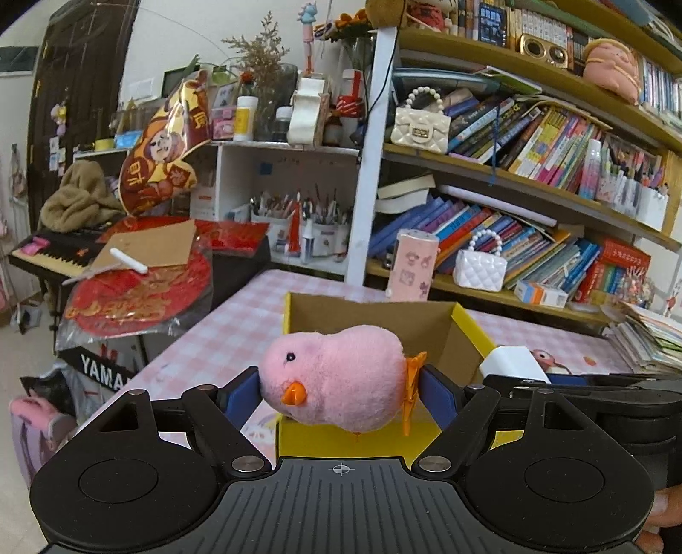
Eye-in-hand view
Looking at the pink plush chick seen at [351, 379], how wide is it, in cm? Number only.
4.2
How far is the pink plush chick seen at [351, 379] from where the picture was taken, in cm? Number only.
12.4
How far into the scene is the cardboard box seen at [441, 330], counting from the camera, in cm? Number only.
43.4
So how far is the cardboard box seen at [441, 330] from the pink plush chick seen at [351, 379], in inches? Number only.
13.3
